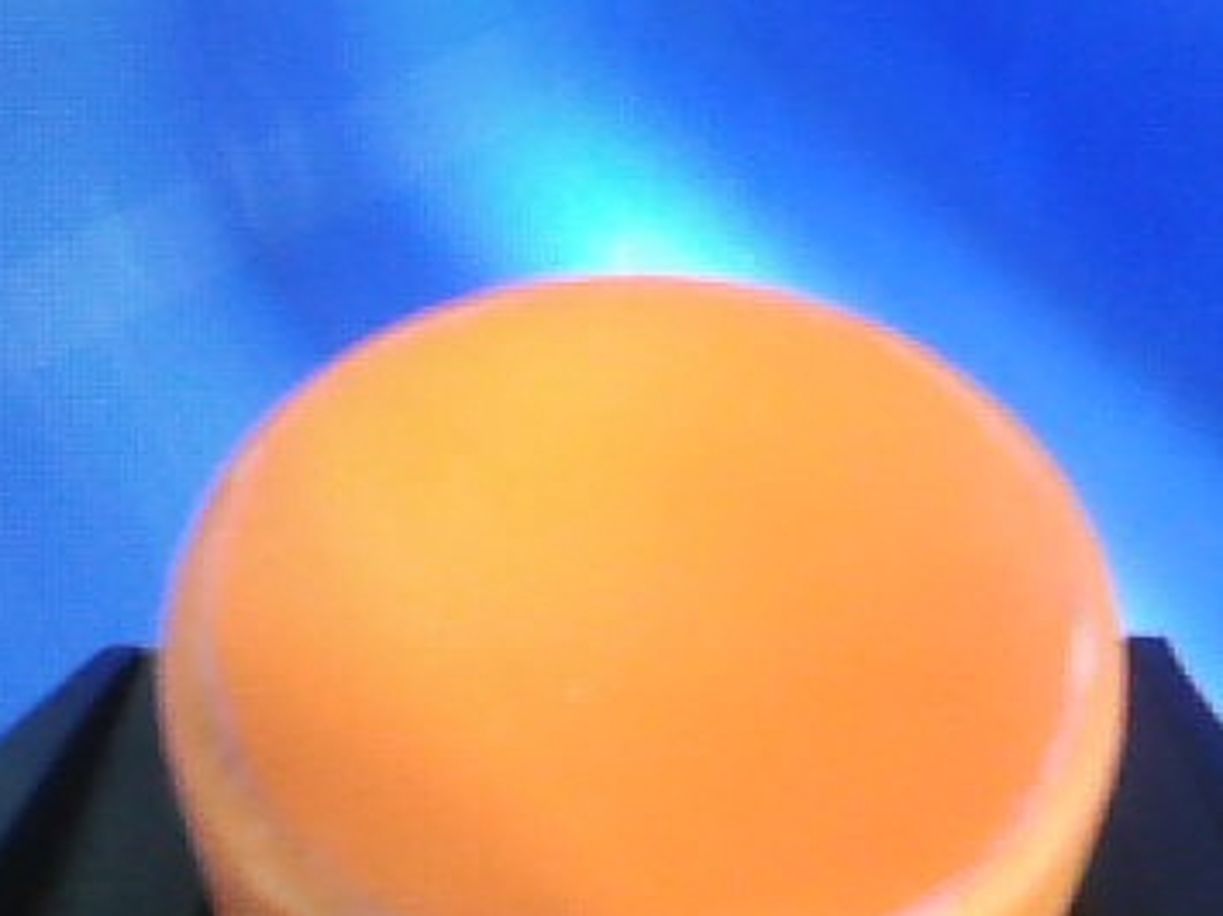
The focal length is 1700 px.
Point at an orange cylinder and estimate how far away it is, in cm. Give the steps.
Position in the image: (645, 621)
Endpoints: (163, 724), (1124, 724)
Apparent size = 1124 - 163 = 961 px
Actual size ≈ 4.5 cm
Depth = focal length * actual size / apparent size = 1700 * 4.5 / 961 = 8.0 cm
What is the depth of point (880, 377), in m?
0.094
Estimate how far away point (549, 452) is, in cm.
9.0
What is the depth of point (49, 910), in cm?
8.5
